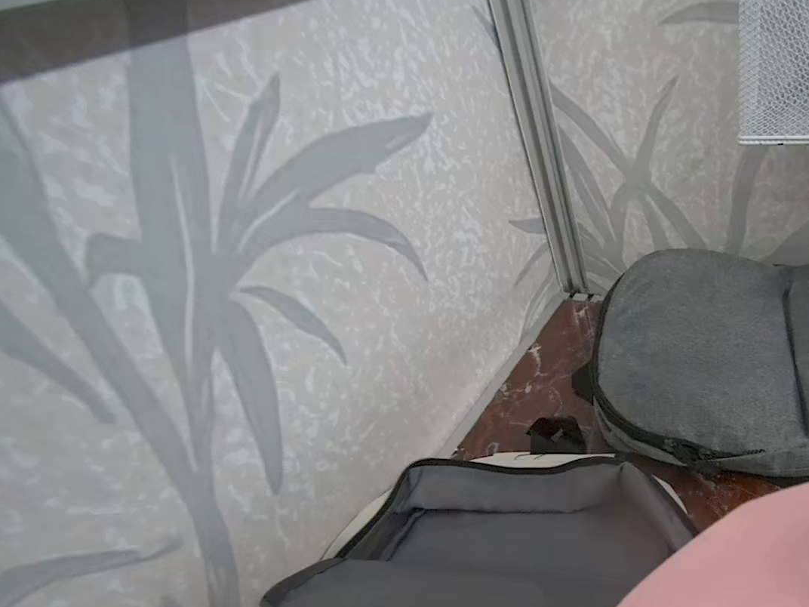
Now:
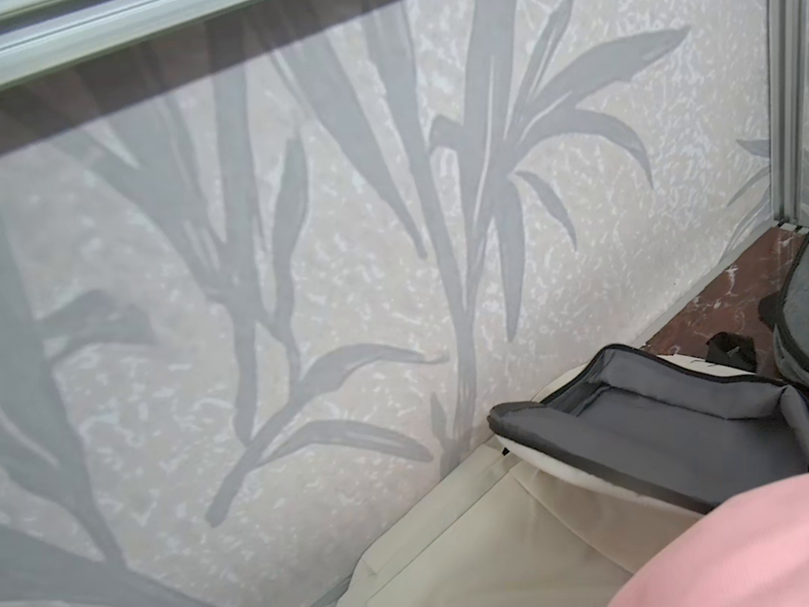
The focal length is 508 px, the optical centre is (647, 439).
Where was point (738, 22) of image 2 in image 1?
[483, 108]
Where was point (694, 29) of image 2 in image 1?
[438, 116]
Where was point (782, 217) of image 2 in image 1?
[572, 288]
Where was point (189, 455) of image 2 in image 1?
out of view
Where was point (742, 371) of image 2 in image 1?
[572, 455]
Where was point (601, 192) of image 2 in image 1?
[365, 294]
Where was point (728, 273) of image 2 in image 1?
[532, 353]
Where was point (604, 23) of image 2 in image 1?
[327, 113]
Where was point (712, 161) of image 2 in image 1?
[488, 245]
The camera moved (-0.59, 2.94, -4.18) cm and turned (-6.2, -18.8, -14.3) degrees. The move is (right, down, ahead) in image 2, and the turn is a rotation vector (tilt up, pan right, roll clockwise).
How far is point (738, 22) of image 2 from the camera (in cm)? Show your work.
Match in image 1: (483, 108)
Lens distortion: small, but non-square pixels can throw off triangulation
Estimated depth ≈ 58.7 cm
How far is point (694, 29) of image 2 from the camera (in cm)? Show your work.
Match in image 1: (438, 116)
Lens distortion: small, but non-square pixels can throw off triangulation
Estimated depth ≈ 54.5 cm
